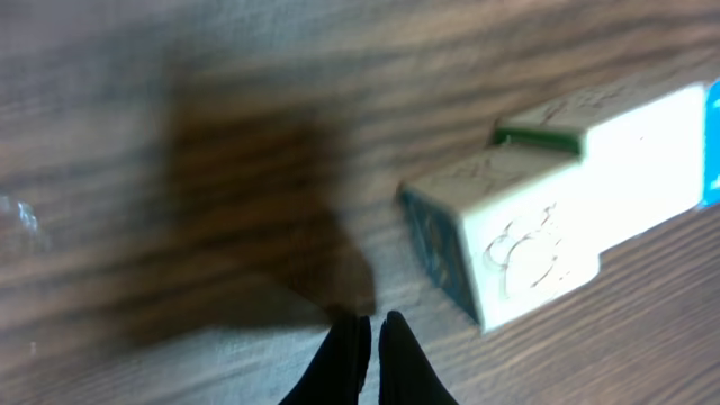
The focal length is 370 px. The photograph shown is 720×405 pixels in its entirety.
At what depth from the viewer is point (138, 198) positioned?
80mm

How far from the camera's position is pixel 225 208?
8.6 centimetres

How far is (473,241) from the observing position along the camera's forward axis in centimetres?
7.1

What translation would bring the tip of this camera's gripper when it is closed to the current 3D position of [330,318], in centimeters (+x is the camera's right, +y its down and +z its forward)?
(-0.8, -0.2, 0.6)

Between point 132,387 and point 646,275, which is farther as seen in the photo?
point 646,275

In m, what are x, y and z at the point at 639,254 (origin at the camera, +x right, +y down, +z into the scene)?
(0.099, 0.018, 0.129)

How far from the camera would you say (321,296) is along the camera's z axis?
9.9 centimetres

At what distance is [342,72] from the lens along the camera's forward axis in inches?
3.36

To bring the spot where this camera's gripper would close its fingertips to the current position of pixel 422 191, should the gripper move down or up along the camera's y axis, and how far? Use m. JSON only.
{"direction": "up", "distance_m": 0.037}

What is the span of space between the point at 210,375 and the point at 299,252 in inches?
1.60

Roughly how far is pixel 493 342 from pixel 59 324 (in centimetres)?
12.0

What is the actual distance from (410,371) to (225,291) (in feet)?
0.166

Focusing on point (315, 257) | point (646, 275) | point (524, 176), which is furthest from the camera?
point (646, 275)

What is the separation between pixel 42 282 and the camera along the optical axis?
0.079m

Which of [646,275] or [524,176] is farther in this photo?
[646,275]

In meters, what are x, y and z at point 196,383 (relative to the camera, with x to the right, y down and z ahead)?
(-0.043, 0.047, 0.095)

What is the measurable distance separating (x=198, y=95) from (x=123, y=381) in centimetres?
7.3

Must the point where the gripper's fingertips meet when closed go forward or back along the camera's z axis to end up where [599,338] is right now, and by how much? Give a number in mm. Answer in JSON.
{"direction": "forward", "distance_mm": 40}

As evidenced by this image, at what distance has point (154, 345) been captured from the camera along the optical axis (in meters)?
0.090

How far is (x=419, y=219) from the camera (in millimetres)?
92

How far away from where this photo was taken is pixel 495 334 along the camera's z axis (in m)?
0.120

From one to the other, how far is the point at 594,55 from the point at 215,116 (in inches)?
4.09

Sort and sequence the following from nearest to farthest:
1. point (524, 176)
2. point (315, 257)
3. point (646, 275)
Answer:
point (524, 176), point (315, 257), point (646, 275)

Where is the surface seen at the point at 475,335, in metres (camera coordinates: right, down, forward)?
(0.037, 0.043, 0.118)

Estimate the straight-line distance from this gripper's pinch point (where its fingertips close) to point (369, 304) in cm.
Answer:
1.0

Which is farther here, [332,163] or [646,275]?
[646,275]

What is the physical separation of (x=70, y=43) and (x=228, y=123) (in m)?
0.032
